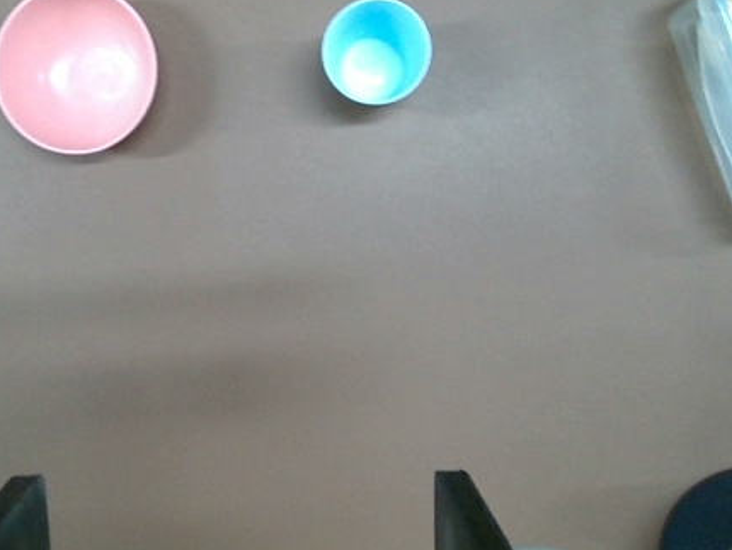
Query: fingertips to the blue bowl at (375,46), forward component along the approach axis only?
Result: Still 15.8 in.
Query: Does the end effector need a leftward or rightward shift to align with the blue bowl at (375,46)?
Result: Confirmed: right.
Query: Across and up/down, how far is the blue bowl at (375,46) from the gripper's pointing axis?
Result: The gripper should go 3.4 in to the right and 6.9 in up.
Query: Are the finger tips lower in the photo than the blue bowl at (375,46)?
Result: Yes.
